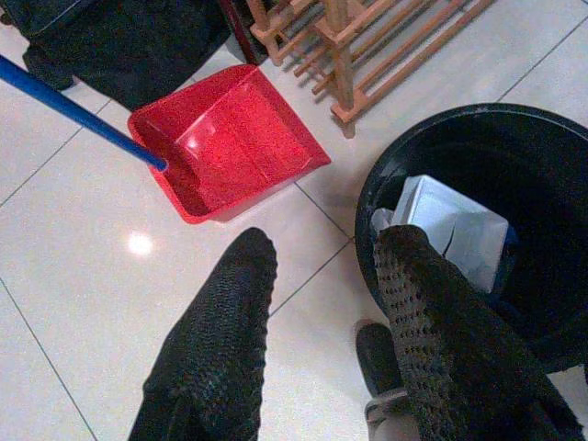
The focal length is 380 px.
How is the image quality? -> Grainy and slightly soft
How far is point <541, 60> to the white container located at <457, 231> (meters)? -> 0.374
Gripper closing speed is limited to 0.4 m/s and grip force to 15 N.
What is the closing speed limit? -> 0.4 m/s
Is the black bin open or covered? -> Open
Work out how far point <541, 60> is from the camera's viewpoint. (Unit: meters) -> 0.644
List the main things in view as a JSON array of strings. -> ["red dustpan", "blue handle", "black bin", "white box-like item", "wooden rack", "black bag", "shoe", "tiled floor"]
